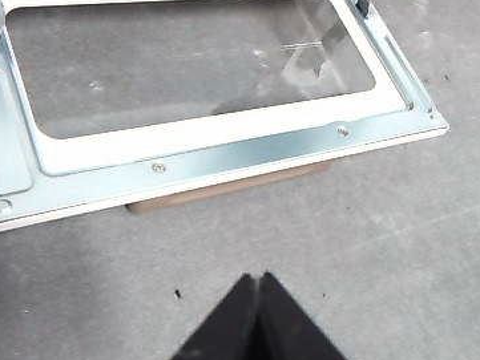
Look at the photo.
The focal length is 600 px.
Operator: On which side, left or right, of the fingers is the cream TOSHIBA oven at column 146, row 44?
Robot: It's left for the cream TOSHIBA oven at column 146, row 44.
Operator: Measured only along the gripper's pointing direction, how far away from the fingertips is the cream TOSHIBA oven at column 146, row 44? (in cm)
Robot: 30.1cm in the pointing direction.
